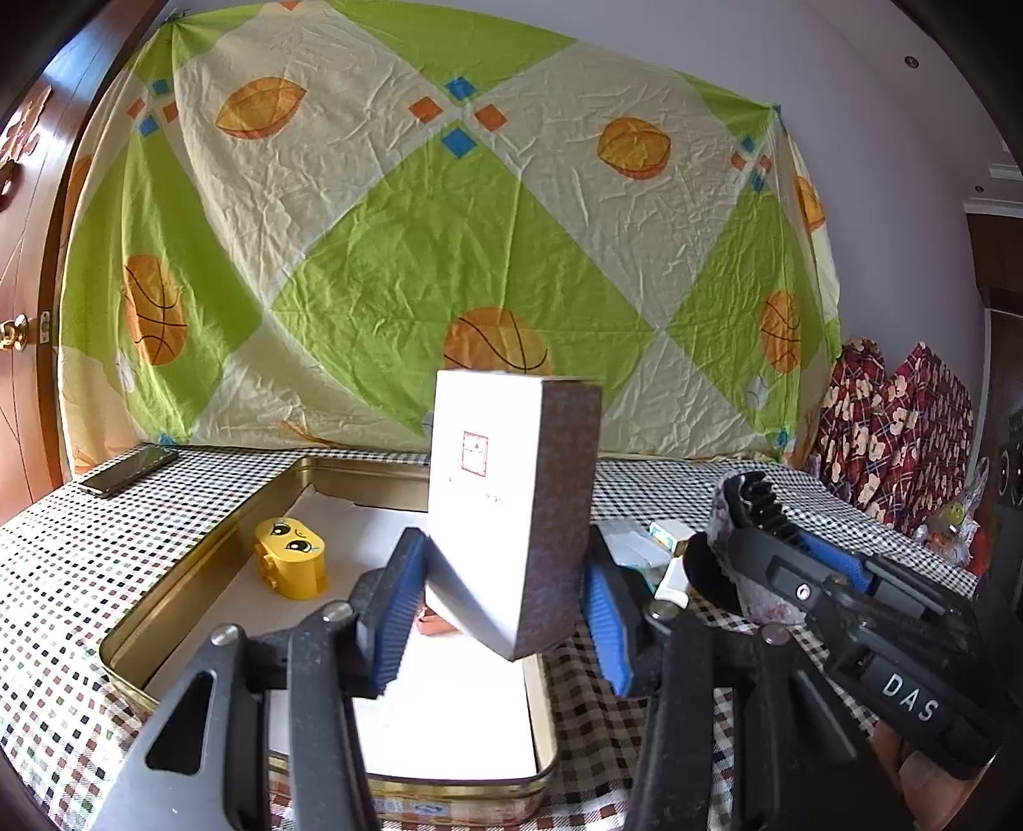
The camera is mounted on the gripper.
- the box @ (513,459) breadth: 4.5 cm
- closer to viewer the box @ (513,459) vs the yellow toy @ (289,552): the box
